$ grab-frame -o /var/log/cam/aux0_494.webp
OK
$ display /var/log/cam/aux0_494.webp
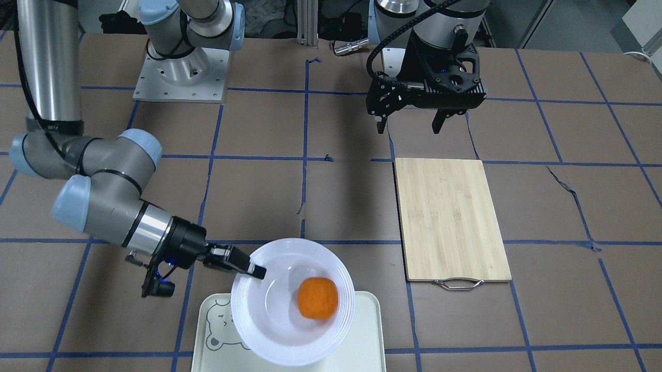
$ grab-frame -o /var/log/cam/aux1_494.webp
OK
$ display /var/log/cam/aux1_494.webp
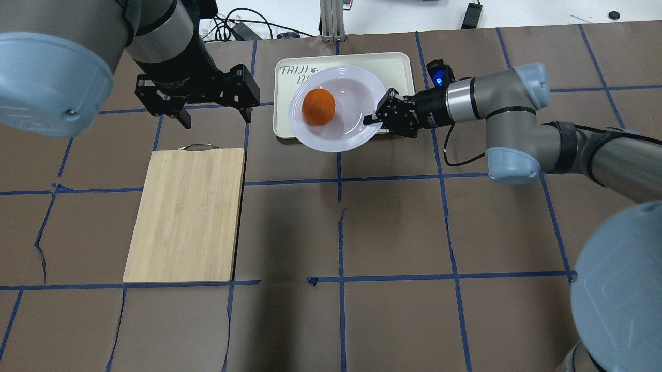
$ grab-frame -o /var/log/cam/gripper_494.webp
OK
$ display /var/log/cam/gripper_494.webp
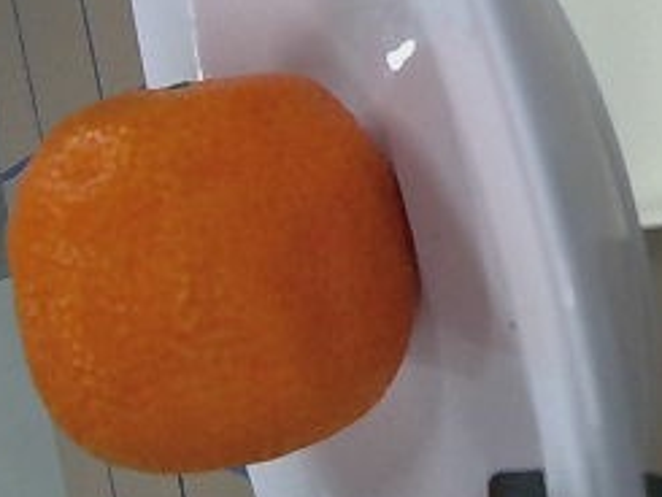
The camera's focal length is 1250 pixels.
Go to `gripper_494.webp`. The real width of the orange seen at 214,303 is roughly seven centimetres.
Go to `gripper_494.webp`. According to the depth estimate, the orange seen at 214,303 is nineteen centimetres from the camera.
